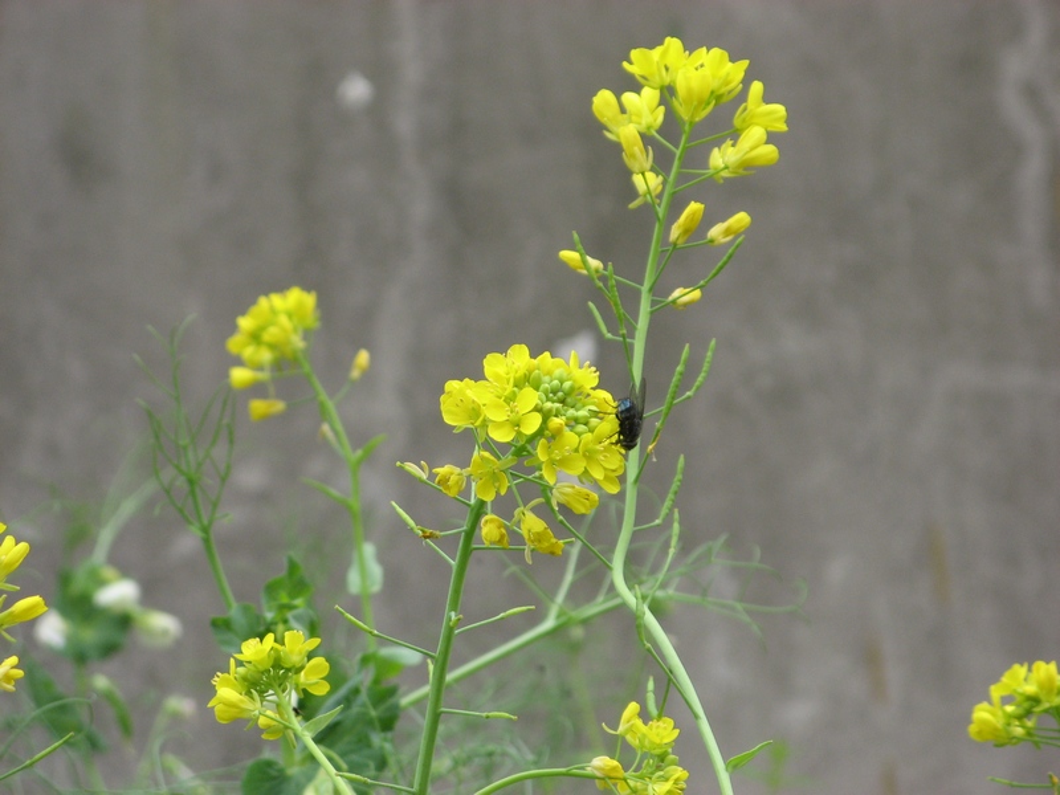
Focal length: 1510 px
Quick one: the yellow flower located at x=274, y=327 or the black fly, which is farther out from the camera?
The yellow flower
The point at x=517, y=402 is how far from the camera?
About 184 mm
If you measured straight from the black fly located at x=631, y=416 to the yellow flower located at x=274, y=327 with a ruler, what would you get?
About 83 mm
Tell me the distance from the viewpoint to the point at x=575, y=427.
About 189 mm
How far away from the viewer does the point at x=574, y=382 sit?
About 190 mm
